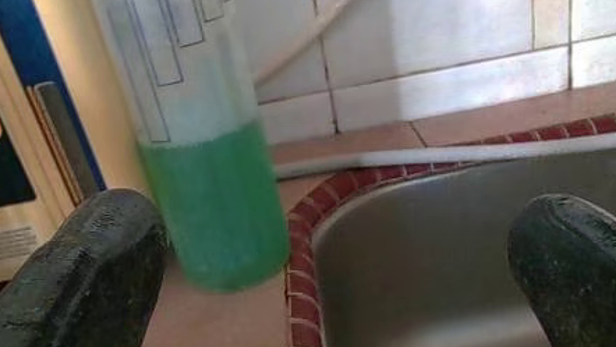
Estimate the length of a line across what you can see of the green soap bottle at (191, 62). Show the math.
True span ≈ 5.3 cm
Endpoints: (122, 82), (241, 49)
Span in pixels = √((241 − 122)² + (82 − 49)²) = 123 px
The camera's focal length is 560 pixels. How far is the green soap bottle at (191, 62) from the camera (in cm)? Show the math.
Distance from the camera = focal length × true span / span in pixels = 560 × 5.3 / 123 = 24.1 cm
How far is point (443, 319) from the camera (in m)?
0.408
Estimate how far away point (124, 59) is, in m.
0.231
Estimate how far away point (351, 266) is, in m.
0.350
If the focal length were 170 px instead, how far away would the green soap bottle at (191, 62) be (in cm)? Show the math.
Distance from the camera = focal length × true span / span in pixels = 170 × 5.3 / 123 = 7.3 cm
